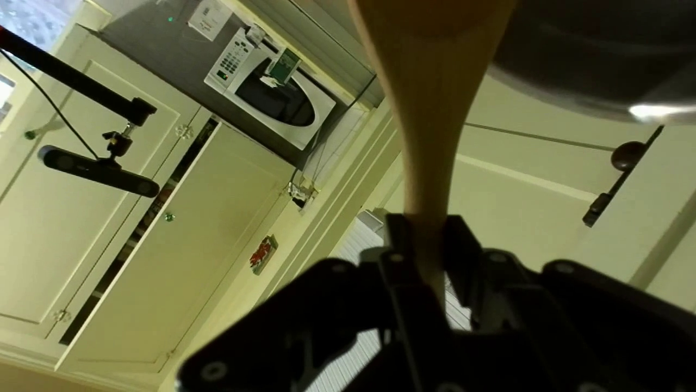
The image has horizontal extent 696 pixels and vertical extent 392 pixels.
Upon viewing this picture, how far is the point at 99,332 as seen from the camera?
4.830 feet

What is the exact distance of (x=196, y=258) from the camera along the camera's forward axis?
1.596 metres

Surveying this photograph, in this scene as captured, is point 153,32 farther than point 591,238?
Yes

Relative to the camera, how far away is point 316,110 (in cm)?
162.1

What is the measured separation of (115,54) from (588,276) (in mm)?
1561

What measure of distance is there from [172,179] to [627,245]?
1463 mm

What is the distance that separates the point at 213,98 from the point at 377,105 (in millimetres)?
623

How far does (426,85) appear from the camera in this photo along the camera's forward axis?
0.436ft

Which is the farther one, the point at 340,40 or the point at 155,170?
the point at 155,170

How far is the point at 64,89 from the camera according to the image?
1294 millimetres

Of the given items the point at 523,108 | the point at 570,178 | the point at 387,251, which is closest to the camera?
the point at 387,251

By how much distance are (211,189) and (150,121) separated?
31.8 cm

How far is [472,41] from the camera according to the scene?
0.414ft

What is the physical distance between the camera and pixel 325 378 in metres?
1.069

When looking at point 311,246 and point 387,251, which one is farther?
point 311,246

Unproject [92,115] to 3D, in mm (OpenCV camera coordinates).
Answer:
(-869, -274, 1340)

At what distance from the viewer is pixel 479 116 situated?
1167mm

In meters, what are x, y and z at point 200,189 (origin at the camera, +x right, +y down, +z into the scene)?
(-0.556, -0.029, 1.472)

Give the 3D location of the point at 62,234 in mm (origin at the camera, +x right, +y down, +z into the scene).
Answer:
(-1034, 132, 1433)

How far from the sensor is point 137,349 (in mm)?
1607

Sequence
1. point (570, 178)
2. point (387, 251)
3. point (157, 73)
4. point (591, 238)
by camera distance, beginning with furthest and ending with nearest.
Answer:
point (157, 73)
point (570, 178)
point (591, 238)
point (387, 251)

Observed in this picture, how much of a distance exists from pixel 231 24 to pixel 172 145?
19.62 inches

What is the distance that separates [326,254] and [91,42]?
3.422 ft
